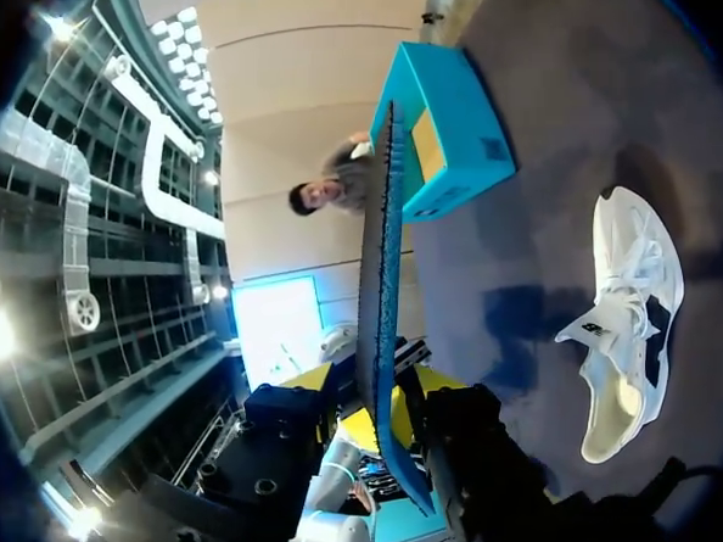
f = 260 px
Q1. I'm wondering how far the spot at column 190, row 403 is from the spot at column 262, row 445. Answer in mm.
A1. 6415mm.

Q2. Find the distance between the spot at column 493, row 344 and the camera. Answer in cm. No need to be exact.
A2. 50cm.

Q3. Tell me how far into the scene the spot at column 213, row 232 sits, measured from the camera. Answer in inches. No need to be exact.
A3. 205in.

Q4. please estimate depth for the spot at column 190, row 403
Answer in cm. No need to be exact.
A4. 426cm.

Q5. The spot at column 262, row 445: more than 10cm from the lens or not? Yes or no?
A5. No.

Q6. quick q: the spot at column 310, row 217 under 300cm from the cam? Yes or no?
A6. Yes.

